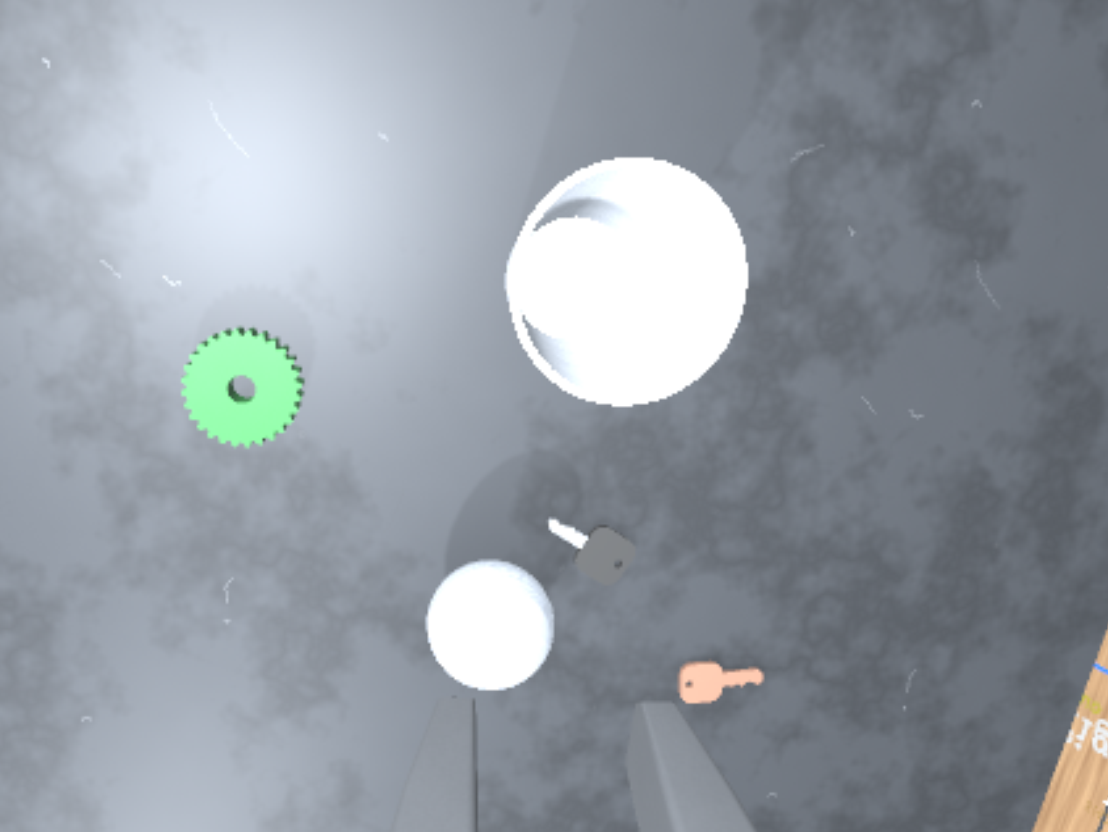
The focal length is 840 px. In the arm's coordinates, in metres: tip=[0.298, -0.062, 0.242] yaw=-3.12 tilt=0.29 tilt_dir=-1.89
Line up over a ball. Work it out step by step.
Ball: pixel (489, 625)
Going straight down, the gripper lands at: (434, 427)
Offset right in the image ~ 0.019 m
Offset up in the image ~ -0.072 m
Image right, in the arm's axes = (cos(yaw), sin(yaw)) = (cos(-3.12), sin(-3.12)) = (-1.000, -0.022)
Image up, in the arm's axes = (-sin(yaw), cos(yaw)) = (0.022, -1.000)
Move = offset right * image right + offset up * image up = 0.019 * (-1.000, -0.022) + (-0.072) * (0.022, -1.000) = (-0.021, 0.072) m
New position = tip + move = (0.298, -0.062) + (-0.021, 0.072) = (0.277, 0.010) m
Distance to move = sqrt((-0.021)**2 + 0.072**2) = 0.075 m
Lined up to begin with (within 0.02 m)? 0.075 >= 0.02, so no
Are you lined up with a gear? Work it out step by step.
Gear: pixel (219, 387)
Going straight down, the gripper lands at: (434, 427)
Offset right in the image ~ -0.093 m
Offset up in the image ~ 0.020 m
Image right, in the arm's axes = (cos(yaw), sin(yaw)) = (cos(-3.12), sin(-3.12)) = (-1.000, -0.022)
Image up, in the arm's axes = (-sin(yaw), cos(yaw)) = (0.022, -1.000)
Move = offset right * image right + offset up * image up = -0.093 * (-1.000, -0.022) + 0.020 * (0.022, -1.000) = (0.093, -0.018) m
New position = tip + move = (0.298, -0.062) + (0.093, -0.018) = (0.391, -0.080) m
Distance to move = sqrt(0.093**2 + (-0.018)**2) = 0.095 m
Lined up (within 0.02 m)? 0.095 >= 0.02, so no
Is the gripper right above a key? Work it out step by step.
Key: pixel (597, 549)
Going straight down, the gripper lands at: (434, 427)
Offset right in the image ~ 0.078 m
Offset up in the image ~ -0.058 m
Image right, in the arm's axes = (cos(yaw), sin(yaw)) = (cos(-3.12), sin(-3.12)) = (-1.000, -0.022)
Image up, in the arm's axes = (-sin(yaw), cos(yaw)) = (0.022, -1.000)
Move = offset right * image right + offset up * image up = 0.078 * (-1.000, -0.022) + (-0.058) * (0.022, -1.000) = (-0.079, 0.056) m
New position = tip + move = (0.298, -0.062) + (-0.079, 0.056) = (0.219, -0.006) m
Distance to move = sqrt((-0.079)**2 + 0.056**2) = 0.097 m
Lined up (within 0.02 m)? 0.097 >= 0.02, so no
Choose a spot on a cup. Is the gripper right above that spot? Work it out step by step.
Cup: pixel (626, 282)
Going straight down, the gripper lands at: (434, 427)
Offset right in the image ~ 0.082 m
Offset up in the image ~ 0.067 m
Image right, in the arm's axes = (cos(yaw), sin(yaw)) = (cos(-3.12), sin(-3.12)) = (-1.000, -0.022)
Image up, in the arm's axes = (-sin(yaw), cos(yaw)) = (0.022, -1.000)
Move = offset right * image right + offset up * image up = 0.082 * (-1.000, -0.022) + 0.067 * (0.022, -1.000) = (-0.081, -0.069) m
New position = tip + move = (0.298, -0.062) + (-0.081, -0.069) = (0.217, -0.131) m
Distance to move = sqrt((-0.081)**2 + (-0.069)**2) = 0.106 m
Lined up (within 0.02 m)? 0.106 >= 0.02, so no
